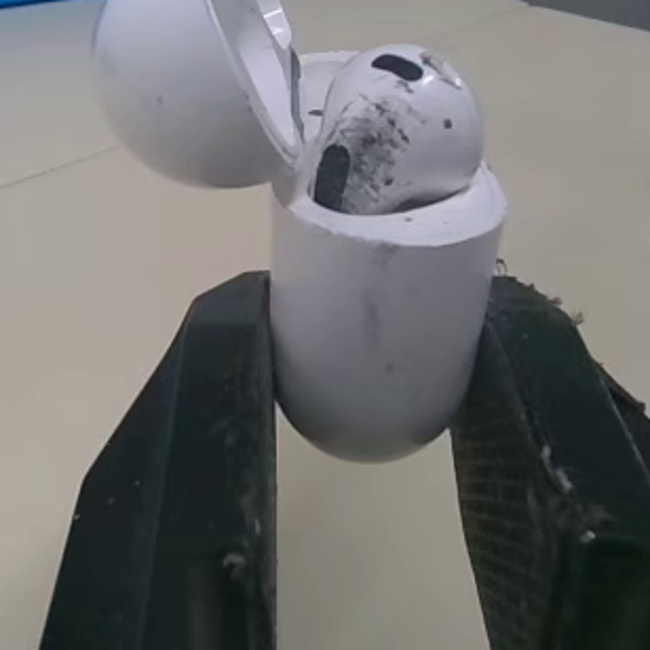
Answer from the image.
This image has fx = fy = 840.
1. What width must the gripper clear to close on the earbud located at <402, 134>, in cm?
1.4
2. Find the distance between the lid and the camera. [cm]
6.6
